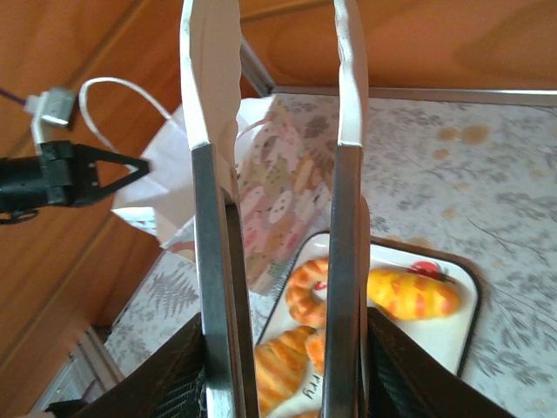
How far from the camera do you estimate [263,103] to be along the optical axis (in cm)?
44.9

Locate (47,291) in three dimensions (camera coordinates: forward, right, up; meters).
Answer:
(0.687, -0.476, -0.162)

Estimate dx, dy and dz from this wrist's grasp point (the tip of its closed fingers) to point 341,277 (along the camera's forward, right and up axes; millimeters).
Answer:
(-15, 13, 17)

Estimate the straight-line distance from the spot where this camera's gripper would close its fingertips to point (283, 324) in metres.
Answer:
0.44

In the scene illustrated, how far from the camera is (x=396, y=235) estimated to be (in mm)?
497

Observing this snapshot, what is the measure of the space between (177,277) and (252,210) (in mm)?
319

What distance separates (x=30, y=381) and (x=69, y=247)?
12.21 inches

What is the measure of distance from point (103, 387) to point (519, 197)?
78.0 cm

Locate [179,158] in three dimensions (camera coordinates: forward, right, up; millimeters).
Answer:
(477, -141, 75)

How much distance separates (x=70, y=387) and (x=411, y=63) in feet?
3.06

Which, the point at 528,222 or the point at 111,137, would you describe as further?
the point at 111,137

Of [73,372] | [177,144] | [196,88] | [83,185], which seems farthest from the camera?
[73,372]

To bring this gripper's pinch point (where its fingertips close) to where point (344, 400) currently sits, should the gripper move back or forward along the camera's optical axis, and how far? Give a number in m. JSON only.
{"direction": "back", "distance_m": 0.024}

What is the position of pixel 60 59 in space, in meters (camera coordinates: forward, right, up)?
(0.600, -0.393, 0.273)

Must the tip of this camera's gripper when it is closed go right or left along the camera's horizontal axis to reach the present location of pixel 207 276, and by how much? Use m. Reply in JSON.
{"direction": "left", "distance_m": 0.019}

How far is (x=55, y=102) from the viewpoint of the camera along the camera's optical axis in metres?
0.36

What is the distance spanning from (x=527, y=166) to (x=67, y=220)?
2.603ft

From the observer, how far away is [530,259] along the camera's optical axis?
1.293 ft

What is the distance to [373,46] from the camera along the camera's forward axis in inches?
24.16

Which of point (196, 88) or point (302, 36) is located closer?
point (196, 88)

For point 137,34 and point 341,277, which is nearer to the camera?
point 341,277

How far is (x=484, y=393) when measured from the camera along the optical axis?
357mm

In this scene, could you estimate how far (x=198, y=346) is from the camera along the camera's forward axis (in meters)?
0.07

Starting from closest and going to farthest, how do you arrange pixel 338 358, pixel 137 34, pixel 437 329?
1. pixel 338 358
2. pixel 437 329
3. pixel 137 34

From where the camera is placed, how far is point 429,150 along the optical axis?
0.54 m

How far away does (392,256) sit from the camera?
47.5 centimetres

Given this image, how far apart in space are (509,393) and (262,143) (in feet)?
1.30
